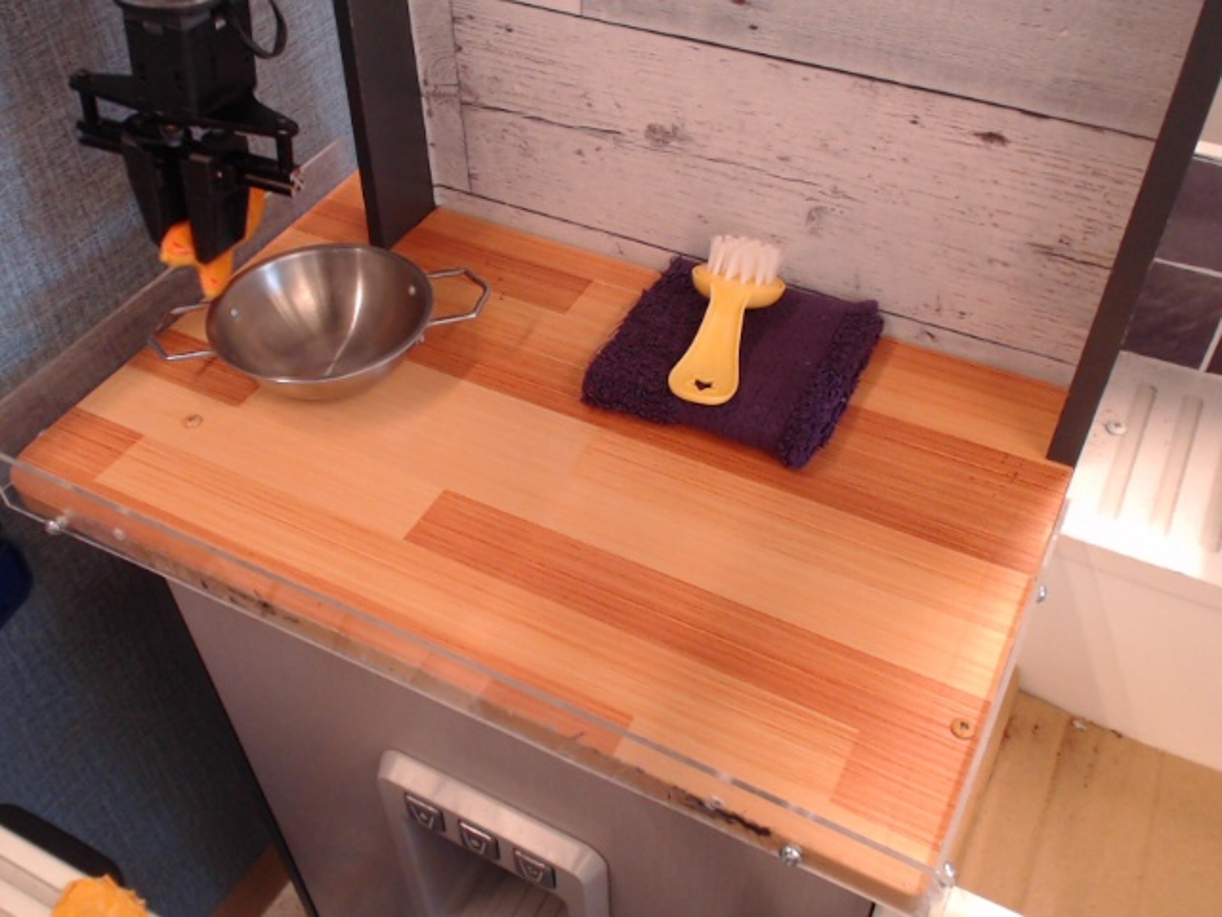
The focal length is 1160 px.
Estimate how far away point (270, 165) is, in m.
0.47
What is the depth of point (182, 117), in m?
0.46
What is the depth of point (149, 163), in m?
0.48
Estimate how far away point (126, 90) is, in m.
0.47
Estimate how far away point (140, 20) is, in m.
0.44
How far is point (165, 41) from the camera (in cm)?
44.3
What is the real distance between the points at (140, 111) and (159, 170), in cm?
2.7
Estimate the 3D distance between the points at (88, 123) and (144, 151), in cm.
3.7
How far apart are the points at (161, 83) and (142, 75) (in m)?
0.008
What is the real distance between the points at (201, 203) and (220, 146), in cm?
2.6
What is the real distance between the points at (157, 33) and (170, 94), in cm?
2.4
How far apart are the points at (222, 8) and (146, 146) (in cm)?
6.5
